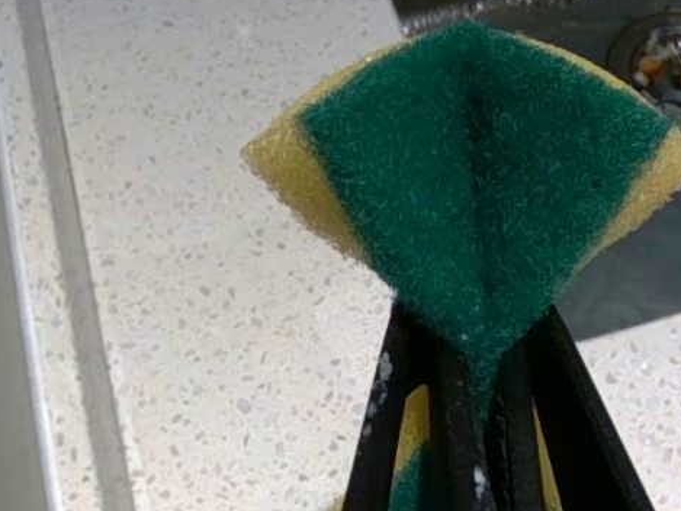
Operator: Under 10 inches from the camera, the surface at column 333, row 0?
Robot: No.
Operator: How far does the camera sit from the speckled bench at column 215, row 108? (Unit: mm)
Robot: 422 millimetres.
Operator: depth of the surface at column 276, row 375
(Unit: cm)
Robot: 34.9 centimetres.
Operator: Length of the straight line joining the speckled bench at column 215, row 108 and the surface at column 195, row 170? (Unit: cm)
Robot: 3.5 centimetres.
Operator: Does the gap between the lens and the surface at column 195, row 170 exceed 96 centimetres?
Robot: No.
